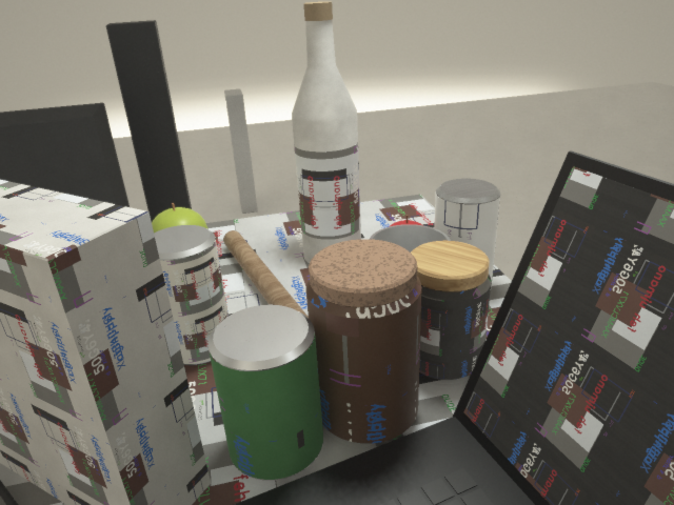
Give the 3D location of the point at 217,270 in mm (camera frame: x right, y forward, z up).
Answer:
(-110, 495, -17)

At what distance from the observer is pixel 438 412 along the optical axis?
0.446 meters

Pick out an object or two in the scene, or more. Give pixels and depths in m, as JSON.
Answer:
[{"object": "can", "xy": [268, 390], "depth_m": 0.351}, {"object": "bottle", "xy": [325, 142], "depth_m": 0.600}, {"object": "jar", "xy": [452, 307], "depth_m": 0.438}]

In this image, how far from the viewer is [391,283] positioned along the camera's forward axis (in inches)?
14.14

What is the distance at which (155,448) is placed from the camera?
0.335 meters

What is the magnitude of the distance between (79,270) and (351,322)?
17.2 cm

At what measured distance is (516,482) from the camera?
367 mm

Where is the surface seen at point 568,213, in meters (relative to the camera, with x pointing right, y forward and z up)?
(0.153, 0.356, 0.026)

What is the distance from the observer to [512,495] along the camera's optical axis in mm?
360

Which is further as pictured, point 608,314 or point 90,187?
point 90,187

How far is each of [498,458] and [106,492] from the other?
10.36 inches

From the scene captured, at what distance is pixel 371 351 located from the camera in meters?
0.372

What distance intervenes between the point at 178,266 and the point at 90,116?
1.308 meters

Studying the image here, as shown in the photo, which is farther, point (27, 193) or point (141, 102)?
point (141, 102)

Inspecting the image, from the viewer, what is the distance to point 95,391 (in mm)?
285

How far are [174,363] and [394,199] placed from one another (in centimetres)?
58.5

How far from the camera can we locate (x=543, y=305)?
364mm

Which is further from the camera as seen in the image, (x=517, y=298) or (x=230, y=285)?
(x=230, y=285)
